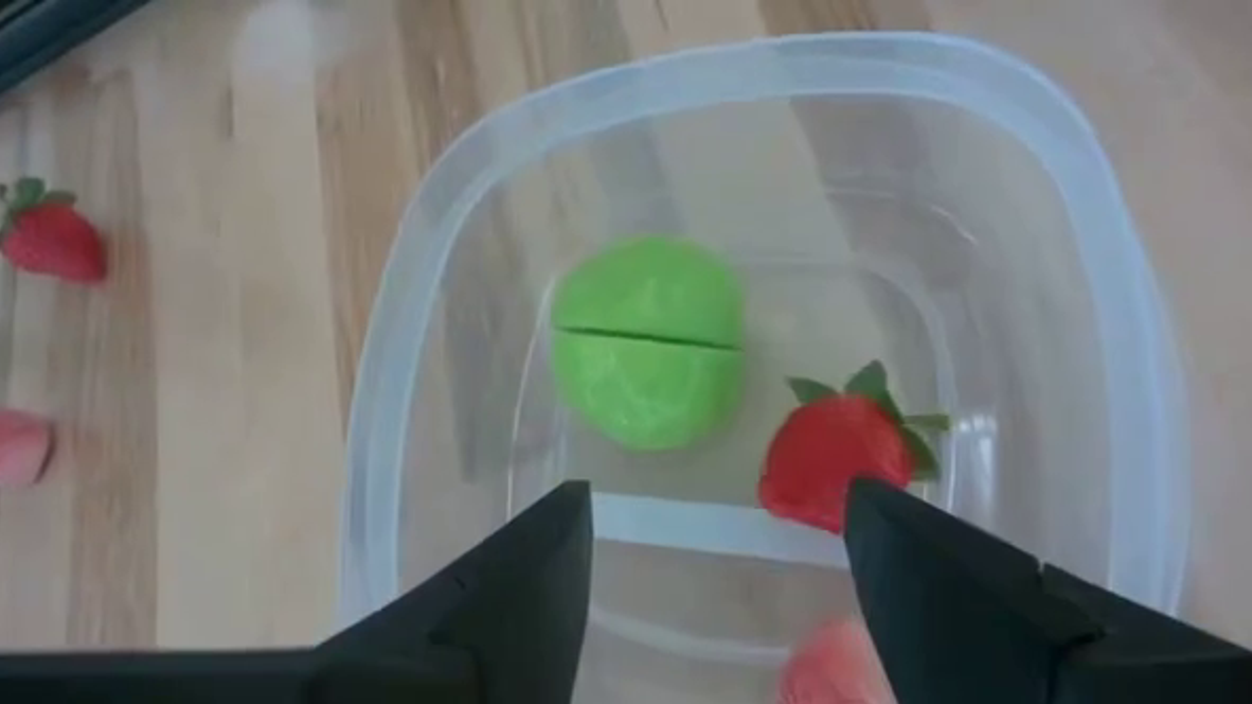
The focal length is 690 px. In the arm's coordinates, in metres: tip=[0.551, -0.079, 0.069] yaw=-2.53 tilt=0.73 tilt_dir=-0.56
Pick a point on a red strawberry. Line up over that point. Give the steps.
Red strawberry: pixel (844, 459)
Where the gripper would land: (790, 536)
Gap right in the picture ≈ 0.016 m
Gap up in the picture ≈ 0.014 m
Picture right, in the arm's axes = (cos(yaw), sin(yaw)) = (cos(-2.53), sin(-2.53)) = (-0.819, -0.574)
Picture up, in the arm's axes = (-sin(yaw), cos(yaw)) = (0.574, -0.819)
Move = gap right × picture right + gap up × picture up = 0.016 × (-0.819, -0.574) + 0.014 × (0.574, -0.819) = (-0.005, -0.021) m
Target = tip + move = (0.551, -0.079) + (-0.005, -0.021) = (0.546, -0.100) m
Length of the move = √((-0.005)² + (-0.021)²) = 0.022 m
Lined up before moving (within 0.02 m)? 0.022 ≥ 0.02, so no
